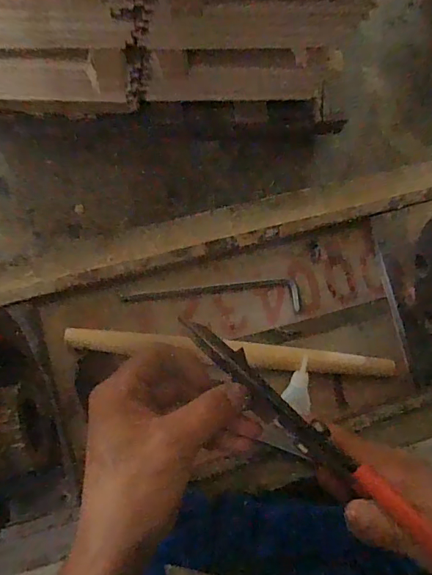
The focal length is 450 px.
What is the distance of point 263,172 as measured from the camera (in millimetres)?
1327

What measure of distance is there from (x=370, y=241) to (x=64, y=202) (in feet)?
3.370

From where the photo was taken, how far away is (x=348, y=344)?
18.93 inches

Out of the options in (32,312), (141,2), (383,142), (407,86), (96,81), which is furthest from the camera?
(407,86)

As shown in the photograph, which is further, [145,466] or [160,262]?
[160,262]

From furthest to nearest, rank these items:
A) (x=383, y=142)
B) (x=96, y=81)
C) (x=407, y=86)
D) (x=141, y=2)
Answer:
(x=407, y=86) > (x=383, y=142) > (x=96, y=81) > (x=141, y=2)

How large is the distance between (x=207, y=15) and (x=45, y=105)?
0.480m

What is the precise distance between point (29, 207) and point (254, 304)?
1.014 m

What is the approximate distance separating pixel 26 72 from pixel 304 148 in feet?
2.403

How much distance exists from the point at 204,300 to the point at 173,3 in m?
0.739

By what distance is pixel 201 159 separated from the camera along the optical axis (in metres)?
1.293

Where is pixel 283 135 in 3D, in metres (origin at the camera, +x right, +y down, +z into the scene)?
(0.189, -0.423, 1.272)

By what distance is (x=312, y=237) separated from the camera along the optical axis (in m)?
0.485

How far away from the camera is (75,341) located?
427mm

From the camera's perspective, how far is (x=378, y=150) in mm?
1303

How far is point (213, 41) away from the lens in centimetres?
103.6

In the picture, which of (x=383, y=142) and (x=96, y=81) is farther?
(x=383, y=142)

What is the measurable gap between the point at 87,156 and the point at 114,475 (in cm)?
116.2

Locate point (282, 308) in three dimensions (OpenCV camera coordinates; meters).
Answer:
(0.071, 0.023, 0.476)

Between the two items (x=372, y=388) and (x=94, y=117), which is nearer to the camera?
(x=372, y=388)

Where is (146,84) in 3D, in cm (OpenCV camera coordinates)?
(-17.0, -49.4, 112.5)

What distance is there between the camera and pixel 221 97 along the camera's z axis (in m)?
1.191

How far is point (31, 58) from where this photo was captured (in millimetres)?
1047
